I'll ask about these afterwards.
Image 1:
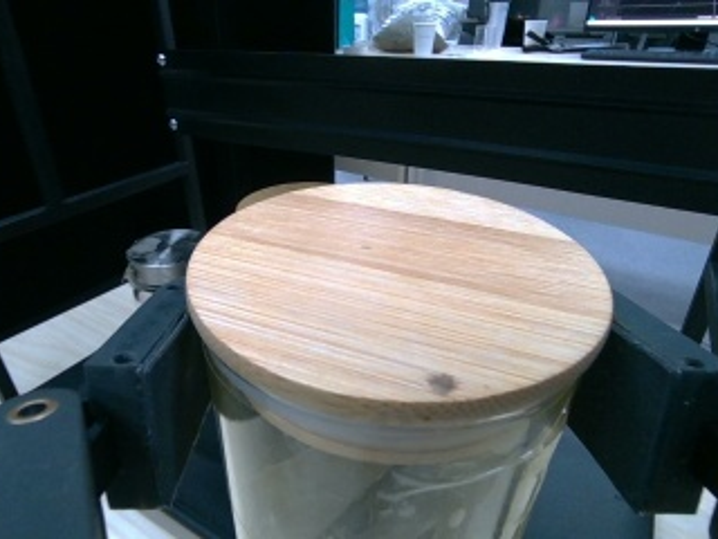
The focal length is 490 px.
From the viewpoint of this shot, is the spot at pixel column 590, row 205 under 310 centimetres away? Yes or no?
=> yes
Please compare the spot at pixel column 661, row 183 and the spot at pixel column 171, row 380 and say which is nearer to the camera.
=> the spot at pixel column 171, row 380
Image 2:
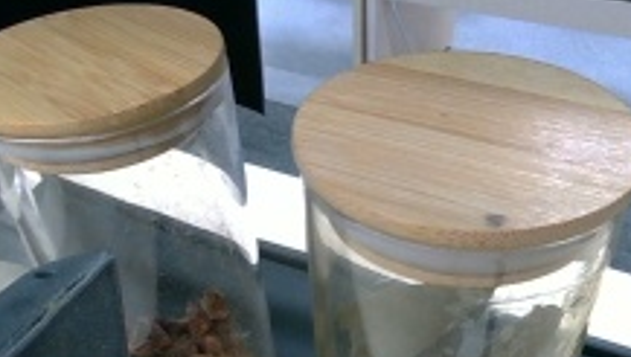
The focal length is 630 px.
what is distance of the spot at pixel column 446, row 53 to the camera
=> approx. 14.9 centimetres
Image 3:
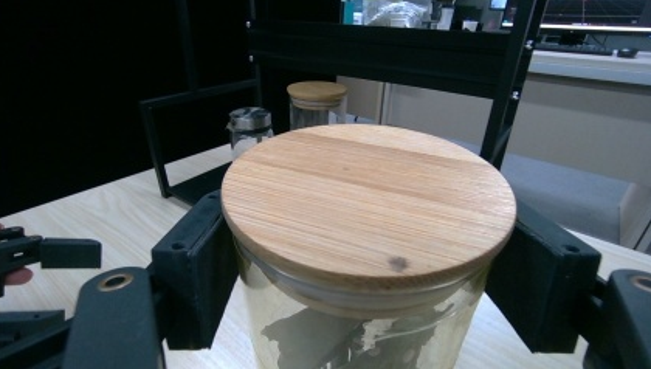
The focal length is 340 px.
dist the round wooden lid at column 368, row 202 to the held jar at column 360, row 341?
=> approx. 2.5 centimetres
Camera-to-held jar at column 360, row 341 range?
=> approx. 6.1 centimetres
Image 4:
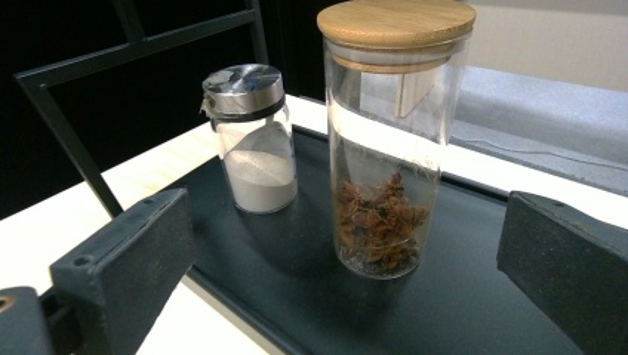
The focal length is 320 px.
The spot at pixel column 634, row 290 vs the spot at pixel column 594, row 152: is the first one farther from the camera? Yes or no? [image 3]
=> no
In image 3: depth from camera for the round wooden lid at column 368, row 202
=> approx. 6.3 centimetres
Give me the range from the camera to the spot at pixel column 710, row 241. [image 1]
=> approx. 131.7 centimetres
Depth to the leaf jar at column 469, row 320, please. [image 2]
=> approx. 11.3 centimetres
